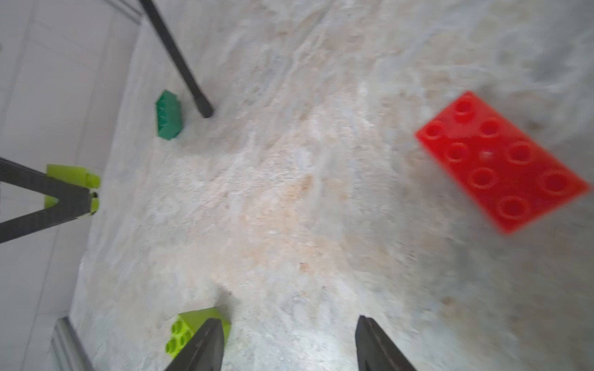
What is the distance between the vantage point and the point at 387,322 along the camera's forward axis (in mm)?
143

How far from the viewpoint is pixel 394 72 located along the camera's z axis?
17.3cm

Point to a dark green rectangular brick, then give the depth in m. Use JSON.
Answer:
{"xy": [168, 115], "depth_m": 0.328}

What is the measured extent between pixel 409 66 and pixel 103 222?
23.16 inches

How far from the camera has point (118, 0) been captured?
55.8 centimetres

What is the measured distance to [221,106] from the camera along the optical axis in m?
0.295

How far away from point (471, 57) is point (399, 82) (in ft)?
0.130

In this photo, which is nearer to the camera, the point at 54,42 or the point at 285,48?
the point at 285,48

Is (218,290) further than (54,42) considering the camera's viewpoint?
No

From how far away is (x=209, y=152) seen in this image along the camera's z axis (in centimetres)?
29.2

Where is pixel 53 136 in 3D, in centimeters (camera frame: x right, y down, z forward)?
(-55.7, -10.6, 51.8)

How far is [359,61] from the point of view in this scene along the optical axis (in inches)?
7.51

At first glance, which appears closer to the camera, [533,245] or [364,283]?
[533,245]

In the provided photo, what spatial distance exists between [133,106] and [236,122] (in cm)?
37.2

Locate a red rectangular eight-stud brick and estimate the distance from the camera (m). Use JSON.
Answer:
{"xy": [500, 160], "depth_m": 0.114}

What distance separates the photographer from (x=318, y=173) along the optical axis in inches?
7.59

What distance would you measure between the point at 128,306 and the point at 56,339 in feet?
1.171

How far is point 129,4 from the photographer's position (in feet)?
1.880

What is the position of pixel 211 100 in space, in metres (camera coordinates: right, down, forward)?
(-0.115, -0.105, 0.312)
